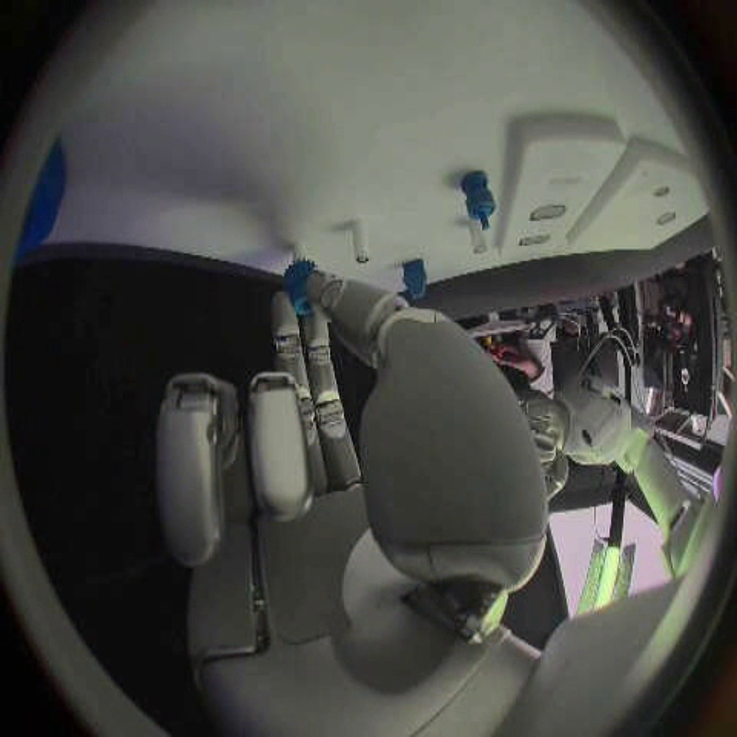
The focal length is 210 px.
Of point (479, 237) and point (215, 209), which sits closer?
point (215, 209)

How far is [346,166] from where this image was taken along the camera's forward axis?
0.069m

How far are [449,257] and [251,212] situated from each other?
15.7 cm

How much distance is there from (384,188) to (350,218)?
0.026 meters

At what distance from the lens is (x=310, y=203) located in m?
0.087

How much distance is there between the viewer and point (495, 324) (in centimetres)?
133.4

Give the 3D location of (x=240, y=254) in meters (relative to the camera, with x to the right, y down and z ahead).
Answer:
(-0.077, -0.058, 0.111)

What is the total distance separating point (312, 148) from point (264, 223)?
0.156 feet

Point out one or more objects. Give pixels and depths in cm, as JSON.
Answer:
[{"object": "blue peg", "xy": [478, 198], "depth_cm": 7.6}, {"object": "board", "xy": [307, 138], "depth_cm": 5.4}]

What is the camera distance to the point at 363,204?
95 millimetres

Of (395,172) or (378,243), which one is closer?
(395,172)

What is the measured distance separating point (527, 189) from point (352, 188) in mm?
86

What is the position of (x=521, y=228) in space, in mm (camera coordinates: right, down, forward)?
(105, -74, 102)

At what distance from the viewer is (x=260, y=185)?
0.068 metres

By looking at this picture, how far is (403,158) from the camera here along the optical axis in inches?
2.67

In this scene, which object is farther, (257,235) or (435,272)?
(435,272)

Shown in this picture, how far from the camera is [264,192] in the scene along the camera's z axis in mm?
73

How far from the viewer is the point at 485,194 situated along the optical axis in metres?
0.074
